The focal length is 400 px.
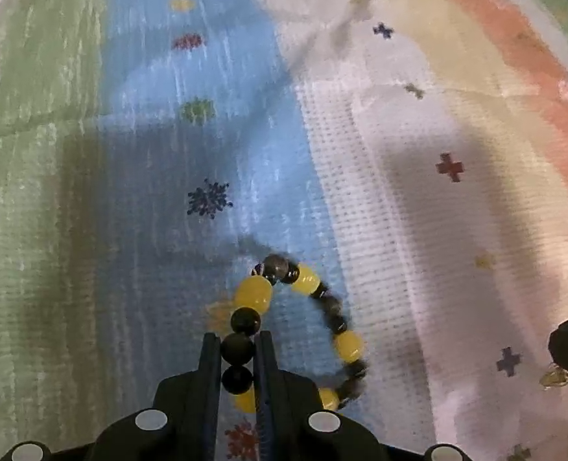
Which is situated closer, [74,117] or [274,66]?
[74,117]

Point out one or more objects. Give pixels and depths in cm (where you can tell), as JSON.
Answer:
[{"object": "beaded bracelet", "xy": [342, 344]}, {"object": "striped cloth", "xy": [34, 186], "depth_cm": 18.3}]

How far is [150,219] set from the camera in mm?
189

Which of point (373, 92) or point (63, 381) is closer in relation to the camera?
point (63, 381)

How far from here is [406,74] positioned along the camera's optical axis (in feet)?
0.811

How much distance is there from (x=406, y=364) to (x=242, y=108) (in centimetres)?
16.3

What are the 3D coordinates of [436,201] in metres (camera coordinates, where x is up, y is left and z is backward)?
(0.017, -0.086, -0.213)

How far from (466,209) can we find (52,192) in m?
0.229

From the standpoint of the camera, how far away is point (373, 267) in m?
0.194

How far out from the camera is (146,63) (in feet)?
0.743

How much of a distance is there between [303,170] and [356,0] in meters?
0.178

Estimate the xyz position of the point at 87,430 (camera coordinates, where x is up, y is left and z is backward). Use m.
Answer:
(-0.089, 0.085, -0.144)

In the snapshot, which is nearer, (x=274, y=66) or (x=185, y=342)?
(x=185, y=342)

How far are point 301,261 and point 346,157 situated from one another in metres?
0.066

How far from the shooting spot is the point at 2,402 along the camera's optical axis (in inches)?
5.47

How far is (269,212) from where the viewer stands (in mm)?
198

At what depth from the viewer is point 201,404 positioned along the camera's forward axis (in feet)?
0.277

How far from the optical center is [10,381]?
144mm
